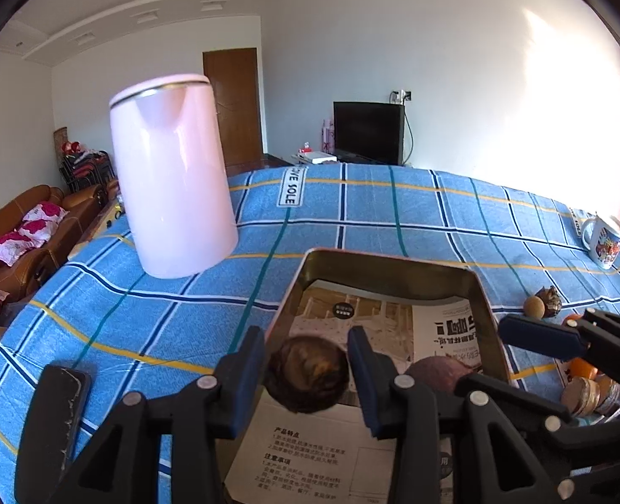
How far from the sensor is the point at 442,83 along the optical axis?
113.7 cm

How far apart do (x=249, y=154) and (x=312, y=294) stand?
14.408 feet

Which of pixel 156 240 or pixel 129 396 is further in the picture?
pixel 156 240

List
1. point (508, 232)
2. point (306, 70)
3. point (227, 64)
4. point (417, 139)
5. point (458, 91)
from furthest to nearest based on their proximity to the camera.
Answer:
point (227, 64) > point (306, 70) > point (417, 139) > point (458, 91) > point (508, 232)

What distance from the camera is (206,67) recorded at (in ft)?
9.943

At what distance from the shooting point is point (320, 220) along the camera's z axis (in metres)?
0.354

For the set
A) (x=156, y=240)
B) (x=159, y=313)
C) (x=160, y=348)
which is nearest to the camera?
(x=160, y=348)

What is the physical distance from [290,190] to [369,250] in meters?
0.160

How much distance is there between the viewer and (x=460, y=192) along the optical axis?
1.210 ft

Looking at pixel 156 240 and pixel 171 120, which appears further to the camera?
pixel 156 240

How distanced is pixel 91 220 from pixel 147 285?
2.786 metres

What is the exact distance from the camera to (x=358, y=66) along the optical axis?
1.699m

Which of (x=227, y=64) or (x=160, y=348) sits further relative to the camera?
(x=227, y=64)

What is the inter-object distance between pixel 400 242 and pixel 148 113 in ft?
1.040

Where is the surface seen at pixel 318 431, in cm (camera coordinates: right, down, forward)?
(0.6, 10.7, 12.7)

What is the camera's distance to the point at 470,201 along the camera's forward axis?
0.361m

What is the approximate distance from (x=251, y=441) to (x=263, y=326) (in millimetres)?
97

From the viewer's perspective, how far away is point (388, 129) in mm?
1483

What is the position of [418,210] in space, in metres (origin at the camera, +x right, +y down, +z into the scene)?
(0.161, -0.063, 0.356)

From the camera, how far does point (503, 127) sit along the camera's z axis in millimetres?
916

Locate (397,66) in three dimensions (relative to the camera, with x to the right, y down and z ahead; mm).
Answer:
(606, -1299, 1372)

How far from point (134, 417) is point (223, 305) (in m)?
0.175

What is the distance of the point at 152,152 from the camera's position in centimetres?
19.8
